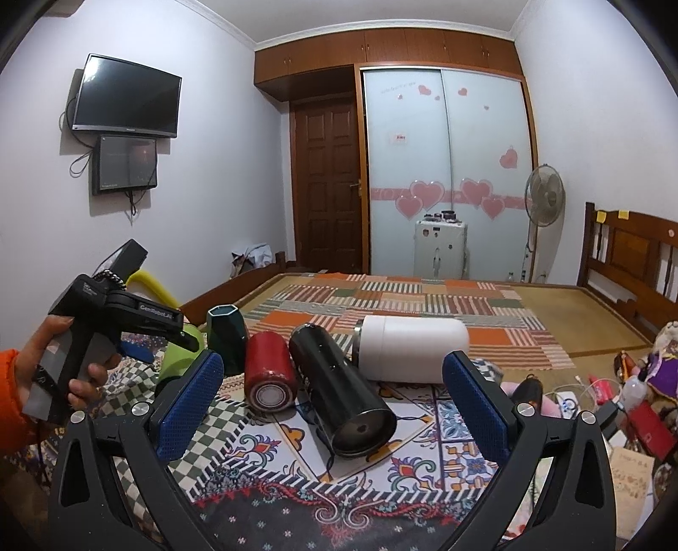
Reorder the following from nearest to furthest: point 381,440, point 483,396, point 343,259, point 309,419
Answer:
point 483,396, point 381,440, point 309,419, point 343,259

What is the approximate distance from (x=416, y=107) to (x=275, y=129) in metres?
1.547

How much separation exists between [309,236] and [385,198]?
45.13 inches

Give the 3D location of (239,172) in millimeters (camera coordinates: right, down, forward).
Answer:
(-789, -925, 2005)

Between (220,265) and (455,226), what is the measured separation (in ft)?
5.648

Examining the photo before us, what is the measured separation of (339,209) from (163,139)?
1930mm

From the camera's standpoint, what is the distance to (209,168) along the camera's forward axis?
5.377ft

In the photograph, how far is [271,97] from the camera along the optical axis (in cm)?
230.6

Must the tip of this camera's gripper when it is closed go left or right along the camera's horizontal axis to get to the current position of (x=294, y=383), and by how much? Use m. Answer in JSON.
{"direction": "left", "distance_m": 0.041}

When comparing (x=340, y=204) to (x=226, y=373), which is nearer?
(x=226, y=373)

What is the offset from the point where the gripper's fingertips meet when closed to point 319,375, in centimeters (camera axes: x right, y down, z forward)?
(-1.3, 5.8, 12.1)

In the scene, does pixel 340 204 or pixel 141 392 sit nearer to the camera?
pixel 141 392

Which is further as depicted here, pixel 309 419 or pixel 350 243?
pixel 350 243

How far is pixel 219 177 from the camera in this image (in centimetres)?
176.1

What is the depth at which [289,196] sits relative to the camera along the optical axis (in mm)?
2866

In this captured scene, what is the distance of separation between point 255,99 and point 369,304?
7.522 ft

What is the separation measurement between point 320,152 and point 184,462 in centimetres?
290.7

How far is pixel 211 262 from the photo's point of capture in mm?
1773

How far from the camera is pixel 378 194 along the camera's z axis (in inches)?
81.42

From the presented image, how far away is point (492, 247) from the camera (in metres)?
1.884

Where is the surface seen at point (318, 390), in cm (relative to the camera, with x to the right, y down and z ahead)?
(-1.3, 10.4, 23.5)

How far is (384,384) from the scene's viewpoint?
311 millimetres

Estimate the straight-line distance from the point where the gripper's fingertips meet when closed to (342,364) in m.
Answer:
0.142

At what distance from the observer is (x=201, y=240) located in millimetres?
1646

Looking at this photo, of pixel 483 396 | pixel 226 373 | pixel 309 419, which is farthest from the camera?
pixel 226 373

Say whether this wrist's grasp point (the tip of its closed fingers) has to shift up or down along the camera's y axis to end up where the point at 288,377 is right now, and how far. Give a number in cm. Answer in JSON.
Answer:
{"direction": "down", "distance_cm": 6.6}

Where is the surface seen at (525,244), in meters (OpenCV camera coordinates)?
(1.646, -0.310, 1.771)
